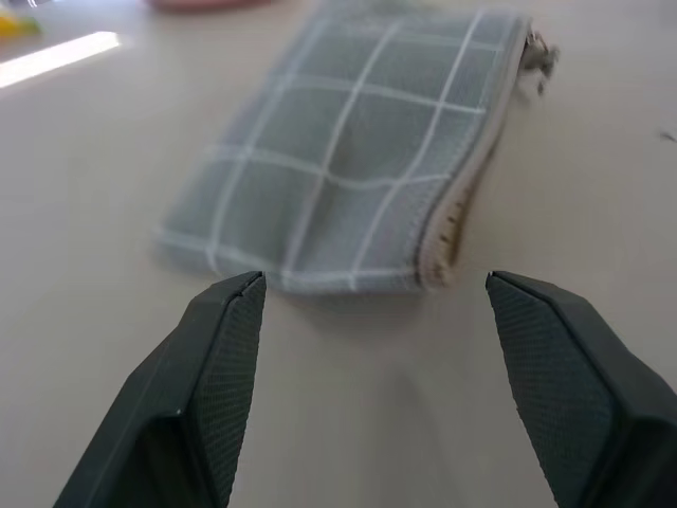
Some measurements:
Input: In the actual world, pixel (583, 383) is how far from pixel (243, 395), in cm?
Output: Approximately 5.8 cm.
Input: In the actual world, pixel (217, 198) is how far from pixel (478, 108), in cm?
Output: Approximately 11.9 cm.
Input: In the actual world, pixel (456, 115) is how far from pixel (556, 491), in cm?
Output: Approximately 14.4 cm.
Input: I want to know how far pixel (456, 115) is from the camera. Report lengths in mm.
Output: Approximately 174 mm.
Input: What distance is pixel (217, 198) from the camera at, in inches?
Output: Approximately 7.4 in.
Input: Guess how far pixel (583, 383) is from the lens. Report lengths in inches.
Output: Approximately 2.5 in.
